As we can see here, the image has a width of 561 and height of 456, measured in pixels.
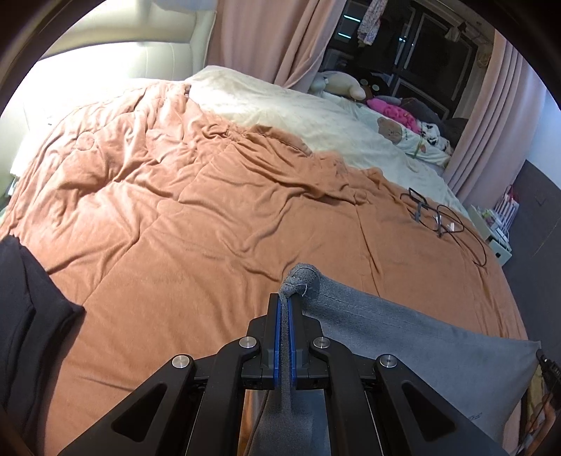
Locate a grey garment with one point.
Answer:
(414, 344)

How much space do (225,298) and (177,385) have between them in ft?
0.76

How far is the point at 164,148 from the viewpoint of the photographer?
447 millimetres

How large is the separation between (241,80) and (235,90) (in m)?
0.11

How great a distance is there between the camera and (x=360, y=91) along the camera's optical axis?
1050 millimetres

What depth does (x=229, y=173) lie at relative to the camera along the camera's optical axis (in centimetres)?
45.8

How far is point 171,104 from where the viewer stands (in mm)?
487

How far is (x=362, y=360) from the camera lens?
67 millimetres

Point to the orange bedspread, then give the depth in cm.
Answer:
[196,225], 35.7 cm

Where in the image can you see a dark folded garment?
[25, 316]

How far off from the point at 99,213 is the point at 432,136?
1827 millimetres

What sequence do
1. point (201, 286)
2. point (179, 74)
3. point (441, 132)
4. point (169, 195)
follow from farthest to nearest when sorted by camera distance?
point (441, 132) → point (179, 74) → point (169, 195) → point (201, 286)

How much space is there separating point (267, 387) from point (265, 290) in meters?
0.24

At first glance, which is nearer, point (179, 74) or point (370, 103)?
point (179, 74)

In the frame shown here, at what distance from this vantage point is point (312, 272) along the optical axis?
128 mm

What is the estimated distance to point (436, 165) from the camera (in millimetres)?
1206

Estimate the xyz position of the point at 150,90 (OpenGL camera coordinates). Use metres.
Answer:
(-0.407, 0.470, -0.450)

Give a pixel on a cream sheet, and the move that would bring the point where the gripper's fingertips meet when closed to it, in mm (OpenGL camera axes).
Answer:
[281,109], offset (-3, 544, -584)

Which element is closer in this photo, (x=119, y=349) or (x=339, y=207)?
(x=119, y=349)

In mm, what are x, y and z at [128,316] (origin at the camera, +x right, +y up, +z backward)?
(-195, -95, -212)

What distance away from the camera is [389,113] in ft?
3.86
